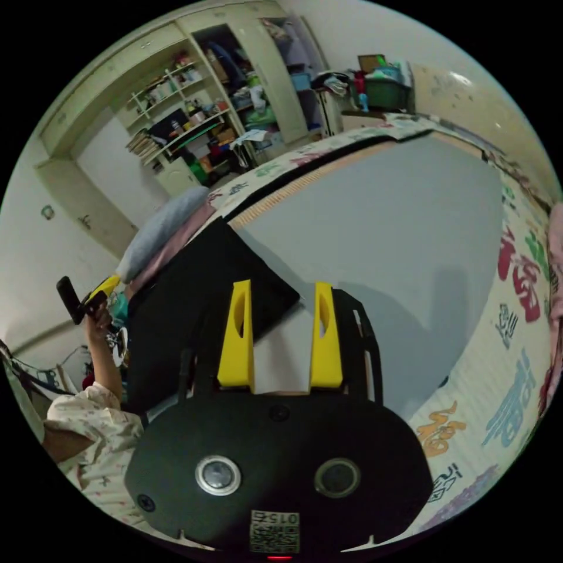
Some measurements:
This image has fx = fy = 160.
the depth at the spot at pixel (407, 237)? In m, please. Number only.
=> 0.274
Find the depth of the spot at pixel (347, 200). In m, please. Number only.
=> 0.376
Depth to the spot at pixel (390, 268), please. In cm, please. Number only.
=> 25.8
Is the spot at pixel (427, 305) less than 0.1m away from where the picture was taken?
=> no
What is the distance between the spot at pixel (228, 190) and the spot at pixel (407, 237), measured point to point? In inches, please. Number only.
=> 30.7
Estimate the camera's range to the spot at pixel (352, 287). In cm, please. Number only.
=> 26.2
